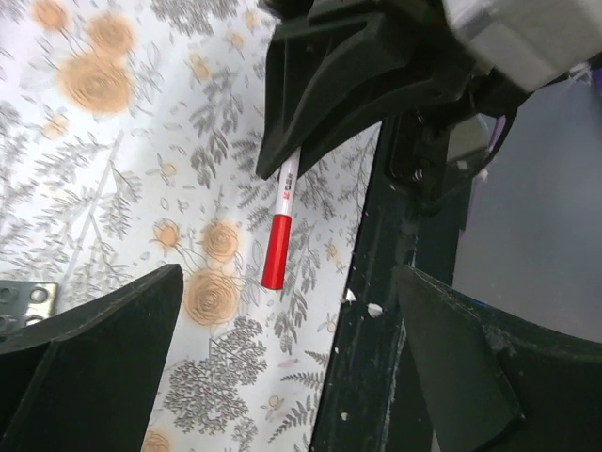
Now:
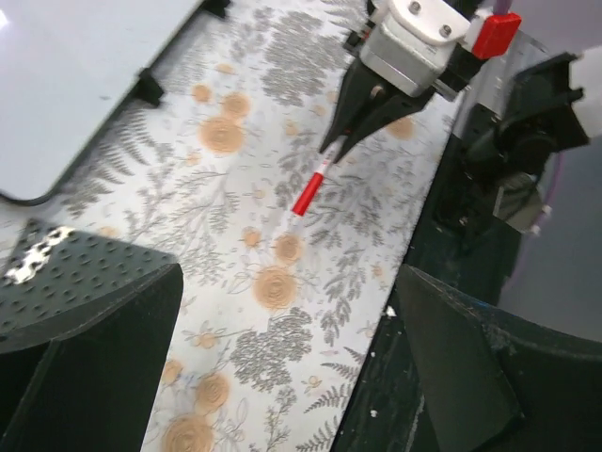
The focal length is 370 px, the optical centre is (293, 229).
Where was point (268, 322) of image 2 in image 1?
[208, 344]
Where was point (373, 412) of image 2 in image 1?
[344, 415]
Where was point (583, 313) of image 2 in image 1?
[525, 255]
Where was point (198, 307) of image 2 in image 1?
hidden
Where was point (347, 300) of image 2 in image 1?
[302, 294]
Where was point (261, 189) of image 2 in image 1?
[172, 163]
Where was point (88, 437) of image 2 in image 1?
on the gripper
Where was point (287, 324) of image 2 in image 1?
[233, 341]
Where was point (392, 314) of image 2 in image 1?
[352, 298]
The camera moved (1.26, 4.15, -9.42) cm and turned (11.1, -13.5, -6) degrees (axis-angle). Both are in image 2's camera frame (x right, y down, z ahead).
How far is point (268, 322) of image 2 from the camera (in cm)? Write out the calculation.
Same point in image 1: (208, 344)
Lens distortion: small
Without the rotation = (208, 344) rotated by (-11.1, 13.5, 6) degrees = (278, 418)
Parallax in y = 418 - 322 = 96 px
Pixels from centre = 418 - 229 = 189 px
Depth = (focal length * move down - pixels from centre * move ahead) / parallax = (370 * 4.15 - 189 * (-9.42)) / 96 = (1535.5 - (-1780.38)) / 96 = 3315.88 / 96 = 34.5 cm
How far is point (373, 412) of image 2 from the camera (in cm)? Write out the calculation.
Same point in image 1: (344, 415)
Lens distortion: small
Without the rotation = (344, 415) rotated by (-11.1, 13.5, 6) degrees = (423, 543)
Parallax in y = 543 - 412 = 131 px
Pixels from centre = 543 - 229 = 314 px
Depth = (focal length * move down - pixels from centre * move ahead) / parallax = (370 * 4.15 - 314 * (-9.42)) / 131 = (1535.5 - (-2957.88)) / 131 = 4493.38 / 131 = 34.3 cm
